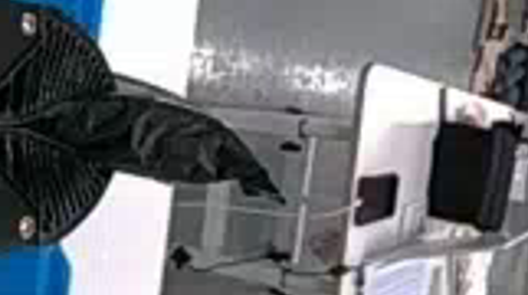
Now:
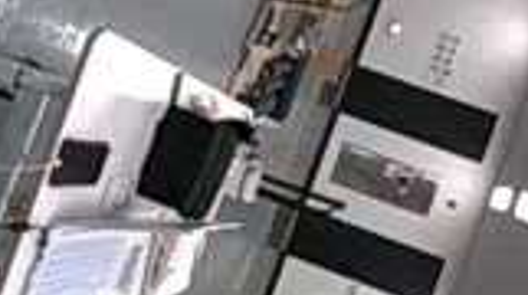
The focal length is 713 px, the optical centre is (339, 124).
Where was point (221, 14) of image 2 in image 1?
[448, 20]
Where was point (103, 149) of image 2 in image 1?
[392, 179]
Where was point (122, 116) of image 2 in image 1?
[402, 143]
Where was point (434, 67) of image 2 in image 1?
out of view
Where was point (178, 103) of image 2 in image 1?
[447, 118]
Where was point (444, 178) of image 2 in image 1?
out of view
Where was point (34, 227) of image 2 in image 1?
[350, 268]
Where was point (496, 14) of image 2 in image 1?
out of view
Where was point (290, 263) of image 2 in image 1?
out of view
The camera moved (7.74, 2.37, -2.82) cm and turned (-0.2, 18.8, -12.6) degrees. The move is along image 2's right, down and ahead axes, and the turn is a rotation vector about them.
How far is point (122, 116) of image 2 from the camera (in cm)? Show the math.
In image 1: (402, 143)
Lens distortion: small
Without the rotation = (402, 143) rotated by (0.2, -18.8, 12.6) degrees = (161, 128)
Disparity in x = 161 - 122 = 39 px
Pixels from centre = 161 - 339 = -178 px
Depth = (focal length * move right - pixels from centre * move ahead) / disparity = (713 * 7.74 - (-178) * (-2.82)) / 39 = (5518.62 - 501.96) / 39 = 5016.66 / 39 = 128.6 cm
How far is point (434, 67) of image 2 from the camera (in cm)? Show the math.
In image 1: out of view, so can't triangulate
Depth by eye: about 919.0 cm
